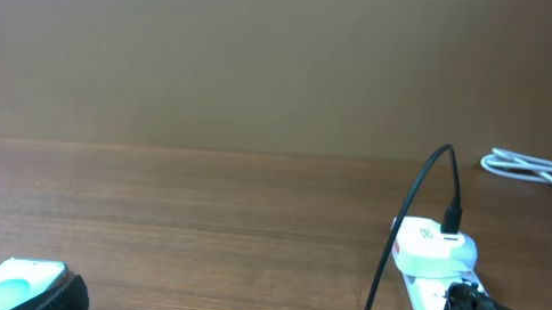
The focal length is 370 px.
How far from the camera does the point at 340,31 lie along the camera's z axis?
1.854 ft

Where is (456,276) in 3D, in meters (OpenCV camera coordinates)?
(0.164, 0.111, 0.336)

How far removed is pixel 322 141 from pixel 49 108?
18.94 inches

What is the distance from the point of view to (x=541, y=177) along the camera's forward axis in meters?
0.595

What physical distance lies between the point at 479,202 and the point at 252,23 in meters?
0.422

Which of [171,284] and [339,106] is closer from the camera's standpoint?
[171,284]

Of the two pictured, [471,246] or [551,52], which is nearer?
[471,246]

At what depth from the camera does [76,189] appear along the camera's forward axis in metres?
0.506

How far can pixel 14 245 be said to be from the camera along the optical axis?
1.281 feet

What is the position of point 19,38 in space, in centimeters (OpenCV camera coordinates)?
(-41.8, -19.1, 59.3)

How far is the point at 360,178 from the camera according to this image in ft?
1.896

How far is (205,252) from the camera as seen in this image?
1.307 ft

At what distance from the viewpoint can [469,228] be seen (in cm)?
46.5

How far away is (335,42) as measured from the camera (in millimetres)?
572

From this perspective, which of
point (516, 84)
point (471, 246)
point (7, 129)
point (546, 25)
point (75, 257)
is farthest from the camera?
point (7, 129)

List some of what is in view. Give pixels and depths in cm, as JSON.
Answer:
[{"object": "small white adapter block", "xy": [432, 250], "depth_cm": 33.2}]

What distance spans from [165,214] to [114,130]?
0.269 m

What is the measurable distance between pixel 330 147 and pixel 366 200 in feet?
0.493
